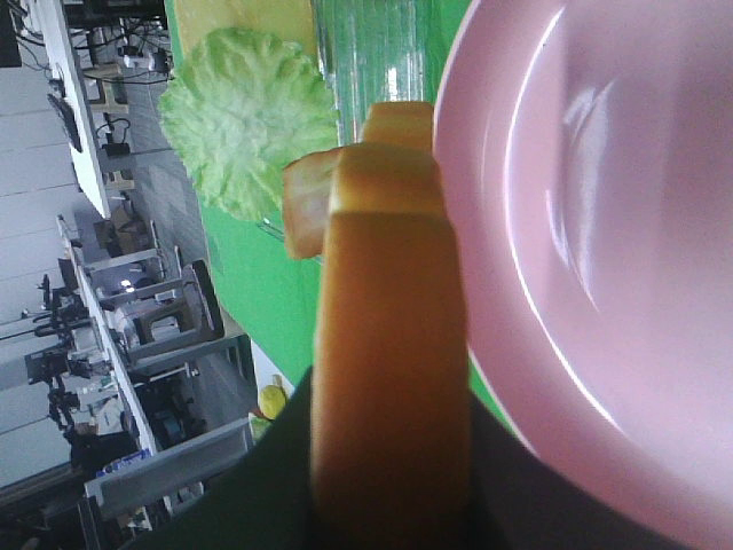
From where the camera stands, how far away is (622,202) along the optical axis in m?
0.203

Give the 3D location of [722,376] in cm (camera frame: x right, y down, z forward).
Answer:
(11.6, 4.0, 18.9)

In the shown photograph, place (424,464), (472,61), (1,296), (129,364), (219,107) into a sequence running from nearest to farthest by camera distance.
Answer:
(424,464) < (472,61) < (219,107) < (129,364) < (1,296)

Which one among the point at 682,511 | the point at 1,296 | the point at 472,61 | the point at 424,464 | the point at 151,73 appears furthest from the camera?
the point at 1,296

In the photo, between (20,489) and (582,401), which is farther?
(20,489)

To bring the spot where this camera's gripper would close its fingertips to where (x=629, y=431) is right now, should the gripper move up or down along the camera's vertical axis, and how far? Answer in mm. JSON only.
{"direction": "down", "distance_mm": 34}

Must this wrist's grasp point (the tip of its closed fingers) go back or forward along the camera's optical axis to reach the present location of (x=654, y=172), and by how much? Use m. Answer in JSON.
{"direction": "forward", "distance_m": 0.071}

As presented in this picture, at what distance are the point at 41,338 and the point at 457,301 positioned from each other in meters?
5.202

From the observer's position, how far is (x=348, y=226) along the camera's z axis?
0.073m

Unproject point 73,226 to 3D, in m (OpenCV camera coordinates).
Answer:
(-2.571, -0.247, 5.079)

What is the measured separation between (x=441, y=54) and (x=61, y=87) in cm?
205.6

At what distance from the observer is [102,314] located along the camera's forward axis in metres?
3.753

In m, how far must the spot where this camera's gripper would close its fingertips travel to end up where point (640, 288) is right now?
0.130

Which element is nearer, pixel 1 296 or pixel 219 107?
pixel 219 107

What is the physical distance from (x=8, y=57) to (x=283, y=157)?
2364 millimetres

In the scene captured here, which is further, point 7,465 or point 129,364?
point 7,465

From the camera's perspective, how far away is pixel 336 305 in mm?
69

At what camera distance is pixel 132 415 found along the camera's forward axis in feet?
8.872

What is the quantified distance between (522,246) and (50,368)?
493.5 cm

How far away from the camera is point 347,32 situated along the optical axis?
13.20 inches

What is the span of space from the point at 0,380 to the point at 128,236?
1.675m

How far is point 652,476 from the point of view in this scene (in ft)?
0.665

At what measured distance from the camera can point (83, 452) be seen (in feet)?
12.643

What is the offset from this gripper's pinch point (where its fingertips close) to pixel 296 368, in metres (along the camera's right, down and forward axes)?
(-0.067, 0.078, 0.427)

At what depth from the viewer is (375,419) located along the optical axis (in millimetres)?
66

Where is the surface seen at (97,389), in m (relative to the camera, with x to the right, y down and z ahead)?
(-1.847, 0.926, 3.977)
